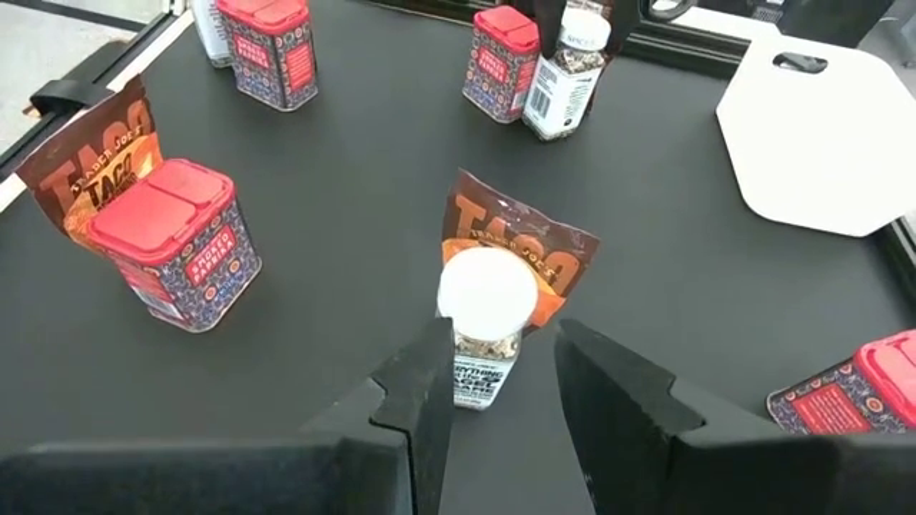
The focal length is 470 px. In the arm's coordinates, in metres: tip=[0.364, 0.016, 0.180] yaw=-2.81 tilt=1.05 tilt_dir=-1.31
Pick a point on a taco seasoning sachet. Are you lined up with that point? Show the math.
Taco seasoning sachet: pixel (491, 222)
Where the gripper would land if lowered vertically: (438, 507)
Gap right in the picture ~ 0.014 m
Gap up in the picture ~ 0.107 m
Picture right, in the arm's axes = (cos(yaw), sin(yaw)) = (cos(-2.81), sin(-2.81)) = (-0.946, -0.326)
Picture up, in the arm's axes = (-sin(yaw), cos(yaw)) = (0.326, -0.946)
Move = gap right * picture right + gap up * picture up = 0.014 * (-0.946, -0.326) + 0.107 * (0.326, -0.946) = (0.022, -0.106) m
Goal = tip + move = (0.364, 0.016) + (0.022, -0.106) = (0.386, -0.090) m
Length of the move = sqrt(0.022**2 + (-0.106)**2) = 0.108 m
Lined up (within 0.02 m)? 0.108 >= 0.02, so no
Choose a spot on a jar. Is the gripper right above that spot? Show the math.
Jar: pixel (488, 283)
Where the gripper would land if lowered vertically: (438, 507)
Gap right in the picture ~ 0.012 m
Gap up in the picture ~ 0.071 m
Picture right, in the arm's axes = (cos(yaw), sin(yaw)) = (cos(-2.81), sin(-2.81)) = (-0.946, -0.326)
Picture up, in the arm's axes = (-sin(yaw), cos(yaw)) = (0.326, -0.946)
Move = gap right * picture right + gap up * picture up = 0.012 * (-0.946, -0.326) + 0.071 * (0.326, -0.946) = (0.012, -0.071) m
Goal = tip + move = (0.364, 0.016) + (0.012, -0.071) = (0.376, -0.055) m
Length of the move = sqrt(0.012**2 + (-0.071)**2) = 0.072 m
Lined up (within 0.02 m)? 0.072 >= 0.02, so no
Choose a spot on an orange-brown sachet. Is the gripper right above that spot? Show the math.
Orange-brown sachet: pixel (90, 162)
Where the gripper would land if lowered vertically: (438, 507)
Gap right in the picture ~ -0.190 m
Gap up in the picture ~ 0.130 m
Picture right, in the arm's axes = (cos(yaw), sin(yaw)) = (cos(-2.81), sin(-2.81)) = (-0.946, -0.326)
Picture up, in the arm's axes = (-sin(yaw), cos(yaw)) = (0.326, -0.946)
Move = gap right * picture right + gap up * picture up = -0.190 * (-0.946, -0.326) + 0.130 * (0.326, -0.946) = (0.222, -0.061) m
Goal = tip + move = (0.364, 0.016) + (0.222, -0.061) = (0.586, -0.045) m
Length of the move = sqrt(0.222**2 + (-0.061)**2) = 0.230 m
Lined up (within 0.02 m)? 0.230 >= 0.02, so no
